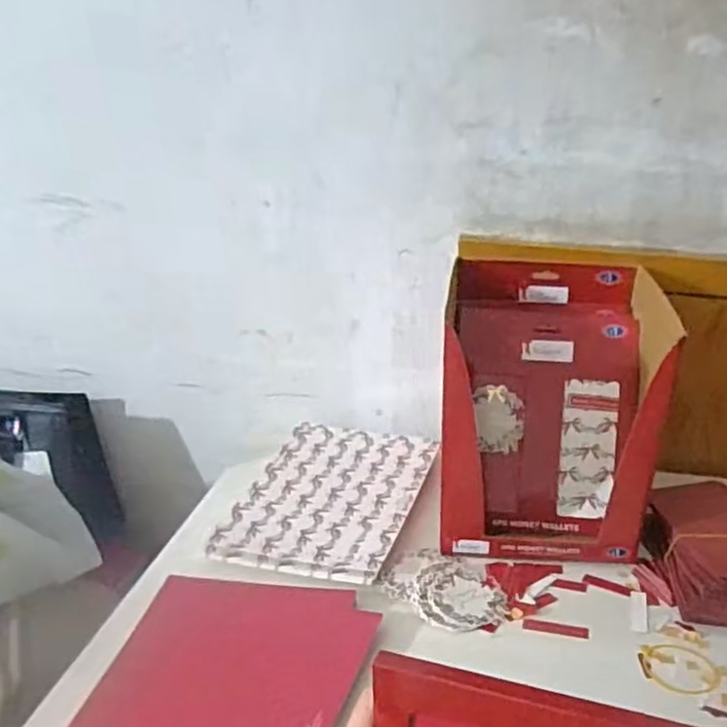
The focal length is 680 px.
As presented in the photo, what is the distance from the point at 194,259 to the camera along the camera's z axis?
0.90 m

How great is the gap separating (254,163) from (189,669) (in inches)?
21.85

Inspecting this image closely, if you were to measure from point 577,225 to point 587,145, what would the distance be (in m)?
0.08

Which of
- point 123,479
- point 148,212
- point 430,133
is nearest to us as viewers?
point 430,133

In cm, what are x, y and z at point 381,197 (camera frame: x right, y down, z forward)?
(3.1, -17.1, 83.1)

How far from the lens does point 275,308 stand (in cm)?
89.9

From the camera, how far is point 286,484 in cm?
77.2

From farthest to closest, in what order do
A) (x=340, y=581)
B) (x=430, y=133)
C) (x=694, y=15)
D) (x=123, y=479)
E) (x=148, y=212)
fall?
(x=123, y=479), (x=148, y=212), (x=430, y=133), (x=694, y=15), (x=340, y=581)

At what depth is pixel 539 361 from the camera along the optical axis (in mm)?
737

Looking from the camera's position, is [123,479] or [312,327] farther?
[123,479]

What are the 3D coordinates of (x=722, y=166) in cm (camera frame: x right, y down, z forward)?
(38.0, -19.9, 72.4)

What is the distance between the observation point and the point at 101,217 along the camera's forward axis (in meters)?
0.91

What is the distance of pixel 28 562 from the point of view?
2.614 ft

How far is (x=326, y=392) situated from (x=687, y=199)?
480 mm

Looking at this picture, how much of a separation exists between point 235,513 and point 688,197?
0.59 metres

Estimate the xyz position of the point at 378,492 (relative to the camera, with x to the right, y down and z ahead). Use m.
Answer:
(0.020, 0.148, 0.747)

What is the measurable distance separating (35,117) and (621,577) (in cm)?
78.6

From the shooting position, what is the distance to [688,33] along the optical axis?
0.70 metres

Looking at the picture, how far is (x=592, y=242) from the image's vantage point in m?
0.78

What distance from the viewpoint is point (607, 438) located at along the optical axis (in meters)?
0.69

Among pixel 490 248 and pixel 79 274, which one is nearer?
pixel 490 248

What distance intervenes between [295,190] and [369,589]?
0.47m
